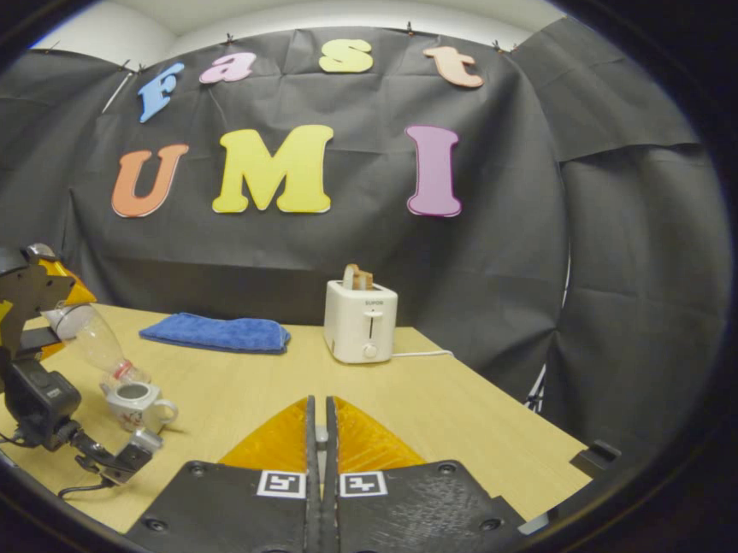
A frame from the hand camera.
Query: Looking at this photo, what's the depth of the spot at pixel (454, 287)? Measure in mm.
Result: The camera is 767 mm from the spot at pixel (454, 287).
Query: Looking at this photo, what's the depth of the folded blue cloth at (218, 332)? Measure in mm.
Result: The camera is 571 mm from the folded blue cloth at (218, 332).
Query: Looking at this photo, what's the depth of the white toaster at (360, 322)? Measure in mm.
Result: The camera is 537 mm from the white toaster at (360, 322).
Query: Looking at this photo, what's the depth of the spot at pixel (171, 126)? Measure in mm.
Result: The camera is 686 mm from the spot at pixel (171, 126).
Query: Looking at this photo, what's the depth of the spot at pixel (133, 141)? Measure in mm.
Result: The camera is 663 mm from the spot at pixel (133, 141).
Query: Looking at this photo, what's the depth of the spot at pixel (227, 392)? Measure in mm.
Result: The camera is 367 mm from the spot at pixel (227, 392).
